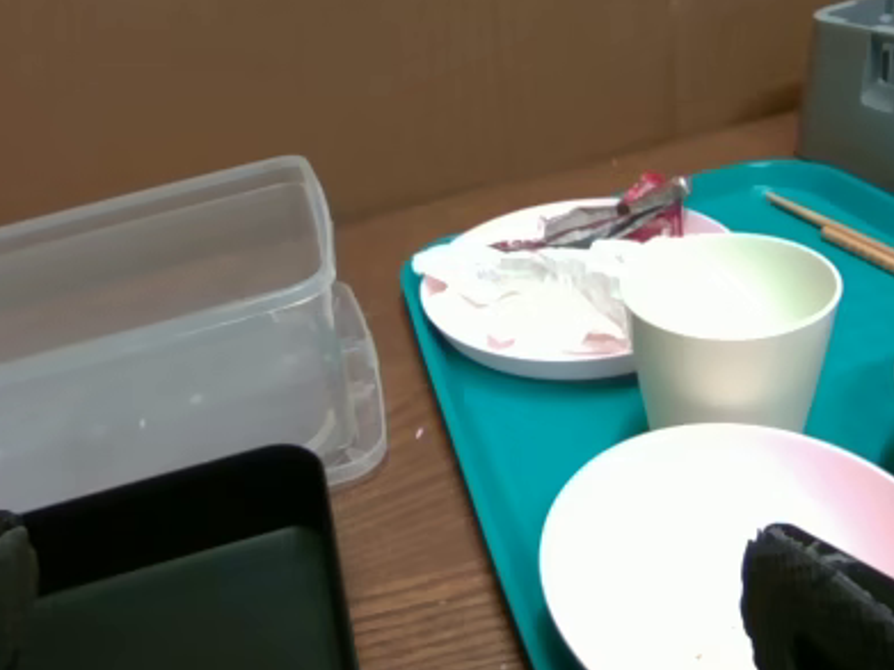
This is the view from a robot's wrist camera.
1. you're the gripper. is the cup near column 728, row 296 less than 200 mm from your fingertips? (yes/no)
no
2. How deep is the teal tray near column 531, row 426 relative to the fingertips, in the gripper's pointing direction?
About 224 mm along the axis.
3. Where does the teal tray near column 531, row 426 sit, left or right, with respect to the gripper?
I'm going with right.
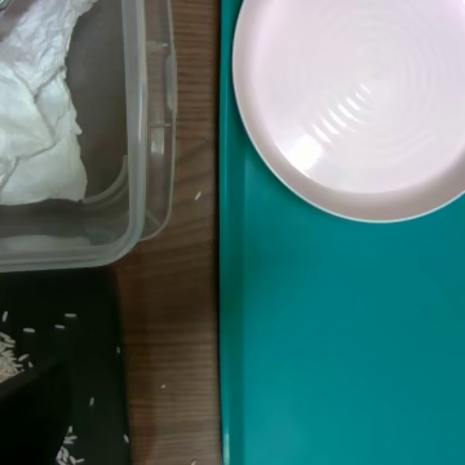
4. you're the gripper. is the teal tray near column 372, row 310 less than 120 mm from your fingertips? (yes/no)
no
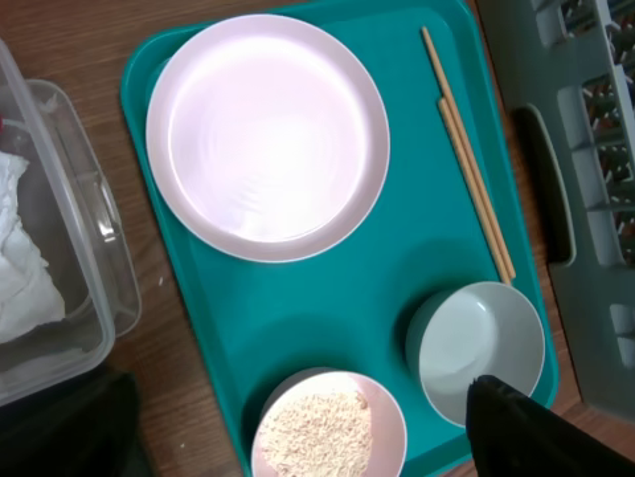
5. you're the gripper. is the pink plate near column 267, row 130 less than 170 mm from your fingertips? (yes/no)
no
